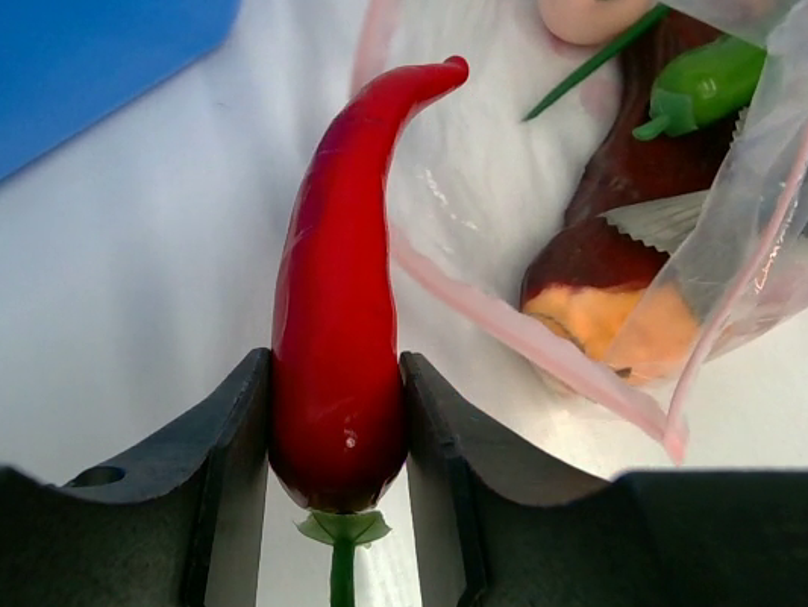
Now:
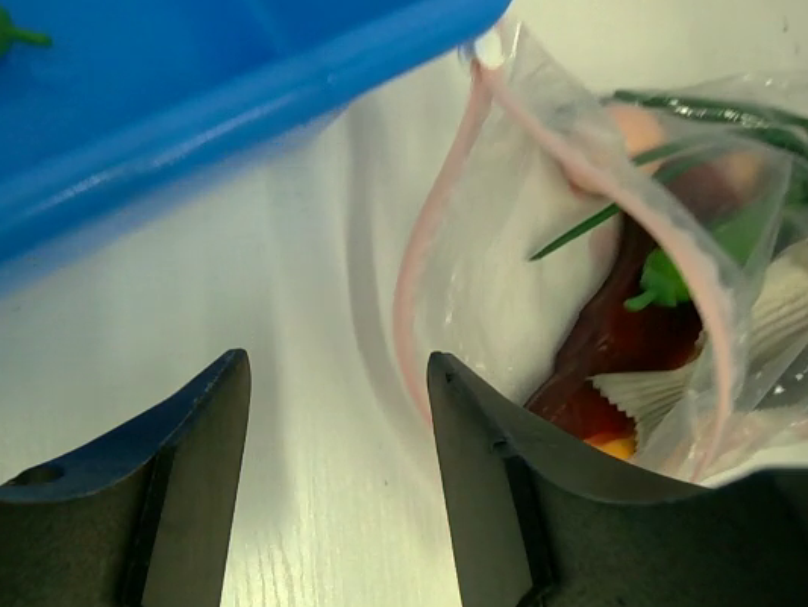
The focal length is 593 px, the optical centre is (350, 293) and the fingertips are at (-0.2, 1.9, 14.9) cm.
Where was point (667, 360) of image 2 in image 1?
[696, 186]
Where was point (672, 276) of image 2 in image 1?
[687, 92]
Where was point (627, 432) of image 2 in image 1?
[661, 274]
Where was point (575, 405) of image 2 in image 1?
[591, 249]
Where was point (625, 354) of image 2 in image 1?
[644, 193]
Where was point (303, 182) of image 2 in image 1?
[232, 88]
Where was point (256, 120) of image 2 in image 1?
out of view
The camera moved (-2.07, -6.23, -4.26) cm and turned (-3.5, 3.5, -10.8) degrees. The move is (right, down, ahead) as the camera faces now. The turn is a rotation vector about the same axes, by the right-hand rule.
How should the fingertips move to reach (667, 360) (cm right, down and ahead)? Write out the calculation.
Same point in image 1: (696, 186)
Lens distortion: small
Corrected for the turn = (696, 186) rotated by (3.5, -3.5, 10.8) degrees = (669, 215)
Shift in y = 215 - 360 = -145 px
Pixels from centre = 215 - 293 = -78 px
Depth = (focal length · move down - pixels from centre · move ahead) / shift = (593 · (-6.23) - (-78) · (-4.26)) / (-145) = (-3694.39 - 332.28) / (-145) = -4026.67 / (-145) = 27.8 cm
Right of the camera ≈ 15.1 cm
Down from the camera ≈ 3.1 cm
Offset = (right, down, depth) - fingertips = (15.1, 3.1, 27.8) - (-0.2, 1.9, 14.9) = (15.3, 1.2, 12.9) cm
Is that point where the fingertips would close? no
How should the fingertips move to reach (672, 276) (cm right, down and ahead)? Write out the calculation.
Same point in image 1: (687, 92)
Lens distortion: small
Corrected for the turn = (687, 92) rotated by (3.5, -3.5, 10.8) degrees = (681, 122)
Shift in y = 122 - 276 = -154 px
Pixels from centre = 122 - 293 = -171 px
Depth = (focal length · move down - pixels from centre · move ahead) / shift = (593 · (-6.23) - (-171) · (-4.26)) / (-154) = (-3694.39 - 728.46) / (-154) = -4422.85 / (-154) = 28.7 cm
Right of the camera = (x - centre x) · depth / focal length = (672 - 350) · 28.7 / 593 = 15.6 cm
Down from the camera = (y - centre y) · depth / focal length = (276 - 293) · 28.7 / 593 = -0.8 cm
Offset = (right, down, depth) - fingertips = (15.6, -0.8, 28.7) - (-0.2, 1.9, 14.9) = (15.8, -2.7, 13.8) cm
Is that point where the fingertips would close? no
